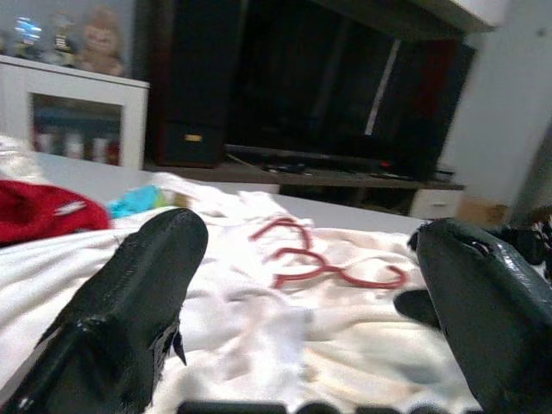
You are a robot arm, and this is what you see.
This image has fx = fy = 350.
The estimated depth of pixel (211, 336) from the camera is 23.3 cm.
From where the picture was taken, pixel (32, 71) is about 98.2 cm away.
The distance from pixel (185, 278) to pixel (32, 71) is 118.7 cm.
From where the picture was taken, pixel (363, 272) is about 37.5 cm away.
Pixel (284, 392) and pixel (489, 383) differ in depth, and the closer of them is pixel (489, 383).
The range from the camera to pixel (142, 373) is 6.7 cm.
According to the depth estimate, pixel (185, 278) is 9.1 cm from the camera.
